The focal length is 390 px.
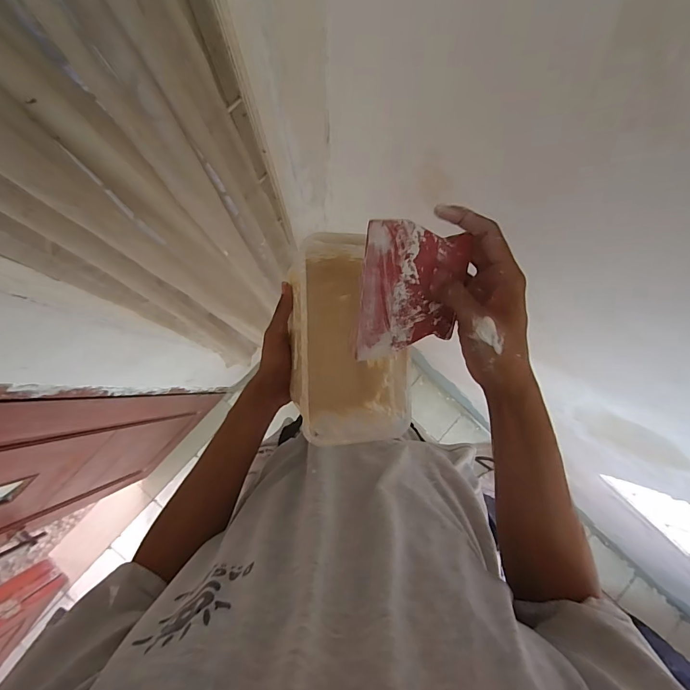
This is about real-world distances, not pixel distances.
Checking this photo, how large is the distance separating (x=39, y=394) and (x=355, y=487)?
2.125 ft

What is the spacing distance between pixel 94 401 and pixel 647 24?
1.089 metres

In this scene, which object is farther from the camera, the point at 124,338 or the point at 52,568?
the point at 52,568

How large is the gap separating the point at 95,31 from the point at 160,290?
403mm

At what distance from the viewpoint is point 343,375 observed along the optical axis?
0.479 metres

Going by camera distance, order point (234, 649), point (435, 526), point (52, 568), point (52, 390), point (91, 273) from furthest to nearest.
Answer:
point (52, 568) > point (52, 390) > point (91, 273) > point (435, 526) > point (234, 649)

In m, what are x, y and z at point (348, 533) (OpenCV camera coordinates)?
(0.003, 0.152, 0.313)

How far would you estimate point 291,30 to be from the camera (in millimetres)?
567

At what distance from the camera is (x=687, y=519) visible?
1.195 metres

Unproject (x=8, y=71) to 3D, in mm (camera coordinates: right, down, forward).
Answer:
(-268, -218, 309)

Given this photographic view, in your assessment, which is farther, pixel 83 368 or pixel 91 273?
pixel 83 368

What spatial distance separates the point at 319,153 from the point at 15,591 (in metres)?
2.133

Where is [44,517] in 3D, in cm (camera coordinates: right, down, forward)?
(-94.6, 54.4, 122.1)

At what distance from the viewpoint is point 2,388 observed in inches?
24.35

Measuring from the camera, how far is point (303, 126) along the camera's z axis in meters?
0.765

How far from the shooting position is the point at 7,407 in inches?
26.71

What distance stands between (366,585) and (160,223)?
1.924 ft

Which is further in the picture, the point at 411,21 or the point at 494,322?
the point at 411,21

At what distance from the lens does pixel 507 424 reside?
35.6 cm

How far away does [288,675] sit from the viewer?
18.7 centimetres

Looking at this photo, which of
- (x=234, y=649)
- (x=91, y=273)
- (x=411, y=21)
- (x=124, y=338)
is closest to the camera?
(x=234, y=649)

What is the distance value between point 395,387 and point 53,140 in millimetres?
413

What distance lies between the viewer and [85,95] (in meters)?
0.367
